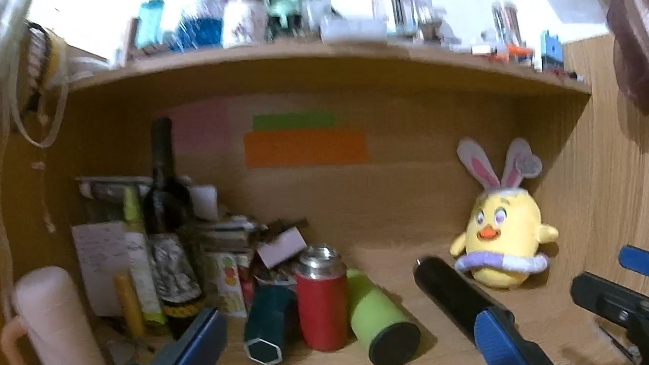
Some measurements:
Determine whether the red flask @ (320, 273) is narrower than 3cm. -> no
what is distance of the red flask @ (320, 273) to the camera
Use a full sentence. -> The camera sees the red flask @ (320, 273) at a depth of 33.2cm.
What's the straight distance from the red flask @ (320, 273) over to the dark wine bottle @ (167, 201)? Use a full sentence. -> The actual distance between the red flask @ (320, 273) and the dark wine bottle @ (167, 201) is close to 20.4cm.
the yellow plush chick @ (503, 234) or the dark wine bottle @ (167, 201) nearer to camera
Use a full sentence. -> Of the yellow plush chick @ (503, 234) and the dark wine bottle @ (167, 201), the shallower in depth is the dark wine bottle.
